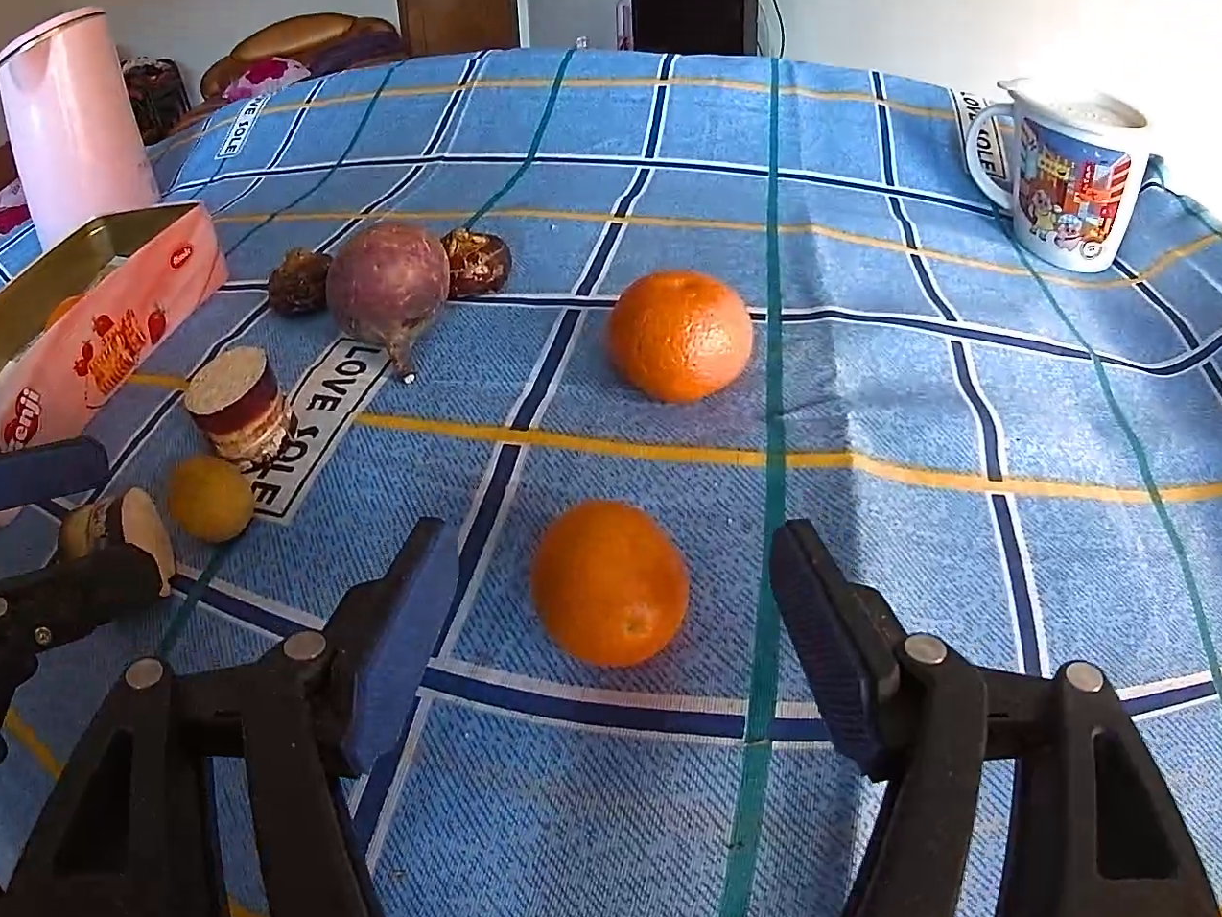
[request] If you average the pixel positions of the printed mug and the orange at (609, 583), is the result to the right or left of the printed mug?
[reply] left
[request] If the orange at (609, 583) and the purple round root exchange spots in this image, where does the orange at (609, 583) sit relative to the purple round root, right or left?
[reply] left
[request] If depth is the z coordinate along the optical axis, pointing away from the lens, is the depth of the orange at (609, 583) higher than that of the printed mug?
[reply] no
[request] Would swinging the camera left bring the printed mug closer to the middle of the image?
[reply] no
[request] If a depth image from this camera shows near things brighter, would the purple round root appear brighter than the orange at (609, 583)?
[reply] no
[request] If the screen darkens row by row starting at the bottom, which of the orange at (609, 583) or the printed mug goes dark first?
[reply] the orange
